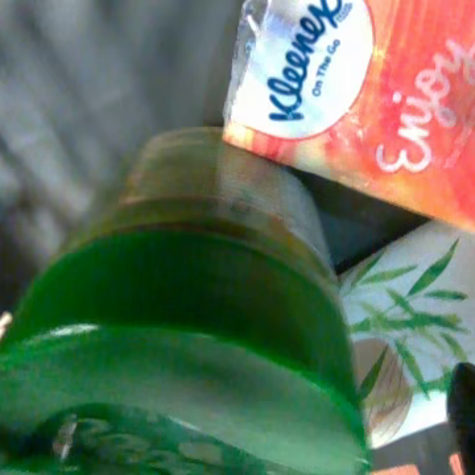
With the origin at the orange packet near 417,98 and x increasing to the right in the image, is the green-capped bottle near 168,367's x coordinate negative or positive? Answer: negative
Consider two claims. First: the green-capped bottle near 168,367 is farther from the lens than the orange packet near 417,98. Second: the orange packet near 417,98 is farther from the lens than the green-capped bottle near 168,367. Which one is wrong, the first claim or the second claim? Answer: the first claim
If the orange packet near 417,98 were shoved sideways into the green-capped bottle near 168,367, which side of the orange packet near 417,98 would take the hit, left or right, as the camera sees it? Answer: left
